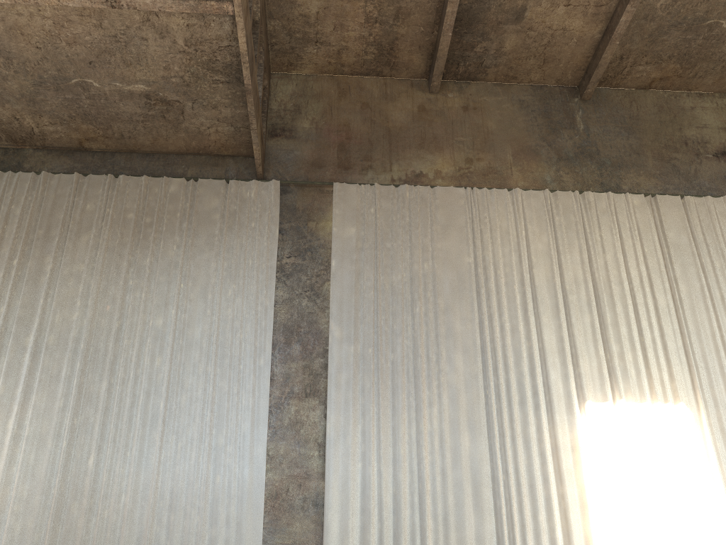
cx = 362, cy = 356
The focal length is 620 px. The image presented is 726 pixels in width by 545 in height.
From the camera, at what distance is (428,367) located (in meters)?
10.2

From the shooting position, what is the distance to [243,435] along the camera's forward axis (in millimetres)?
9526

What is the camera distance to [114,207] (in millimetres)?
11037

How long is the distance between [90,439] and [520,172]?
29.8 feet

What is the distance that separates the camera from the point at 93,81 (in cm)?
1021

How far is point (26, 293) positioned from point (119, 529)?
4.26m

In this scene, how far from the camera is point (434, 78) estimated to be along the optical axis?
12486mm

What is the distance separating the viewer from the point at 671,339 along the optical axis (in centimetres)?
1071

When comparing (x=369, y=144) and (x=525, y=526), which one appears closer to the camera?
(x=525, y=526)

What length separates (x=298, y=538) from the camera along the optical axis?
30.0ft

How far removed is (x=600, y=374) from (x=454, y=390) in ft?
8.20

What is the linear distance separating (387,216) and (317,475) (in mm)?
4861

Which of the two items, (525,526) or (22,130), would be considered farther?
(22,130)

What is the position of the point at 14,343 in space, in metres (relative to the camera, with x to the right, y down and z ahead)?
(-5.52, -0.22, 9.86)

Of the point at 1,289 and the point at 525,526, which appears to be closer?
the point at 525,526

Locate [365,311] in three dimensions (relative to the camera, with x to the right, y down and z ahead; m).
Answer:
(0.04, -0.76, 10.51)

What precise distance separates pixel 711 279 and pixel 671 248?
893 mm

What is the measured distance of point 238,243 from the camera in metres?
10.9

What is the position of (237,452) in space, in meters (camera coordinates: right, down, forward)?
(-1.91, 1.45, 9.44)

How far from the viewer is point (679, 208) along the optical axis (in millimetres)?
11862

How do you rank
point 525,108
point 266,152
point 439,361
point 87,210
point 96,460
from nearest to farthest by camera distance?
point 96,460 < point 439,361 < point 87,210 < point 266,152 < point 525,108

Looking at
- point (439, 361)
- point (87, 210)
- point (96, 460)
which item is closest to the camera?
point (96, 460)

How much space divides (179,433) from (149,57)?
5893 millimetres
